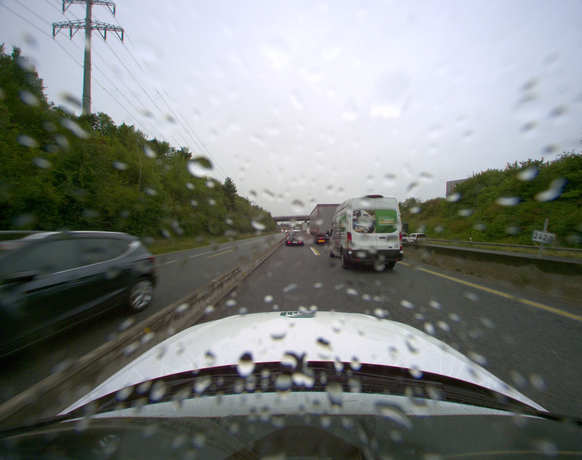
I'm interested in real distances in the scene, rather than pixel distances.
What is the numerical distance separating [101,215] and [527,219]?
44.5 meters

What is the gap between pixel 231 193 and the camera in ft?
179

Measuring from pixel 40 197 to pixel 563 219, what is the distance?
4326 centimetres

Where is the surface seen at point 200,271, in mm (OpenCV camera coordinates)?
(-3521, 1569, 8097)

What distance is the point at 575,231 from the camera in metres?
21.8

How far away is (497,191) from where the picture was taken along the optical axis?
37851mm

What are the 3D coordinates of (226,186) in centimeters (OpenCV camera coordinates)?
(-1699, -1037, 5382)

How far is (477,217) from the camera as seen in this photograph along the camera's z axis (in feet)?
122

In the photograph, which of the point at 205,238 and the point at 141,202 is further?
the point at 205,238

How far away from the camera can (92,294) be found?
3.14 m

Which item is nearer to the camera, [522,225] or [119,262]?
[119,262]

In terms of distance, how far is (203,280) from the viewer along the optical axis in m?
6.78

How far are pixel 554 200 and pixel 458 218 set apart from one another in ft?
56.7

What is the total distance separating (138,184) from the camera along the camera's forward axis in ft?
75.8

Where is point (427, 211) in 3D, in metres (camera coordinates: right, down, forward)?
(36.87, -4.75, 60.77)

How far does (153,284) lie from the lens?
4469 millimetres

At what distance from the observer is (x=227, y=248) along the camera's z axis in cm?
1899

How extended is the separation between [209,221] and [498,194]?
4655 cm

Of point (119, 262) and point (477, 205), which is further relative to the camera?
point (477, 205)

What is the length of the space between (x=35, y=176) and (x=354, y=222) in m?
17.0

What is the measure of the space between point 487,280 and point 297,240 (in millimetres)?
14747

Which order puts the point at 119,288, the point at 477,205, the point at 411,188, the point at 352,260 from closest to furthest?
the point at 119,288 → the point at 352,260 → the point at 411,188 → the point at 477,205

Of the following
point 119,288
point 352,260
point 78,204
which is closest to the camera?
point 119,288
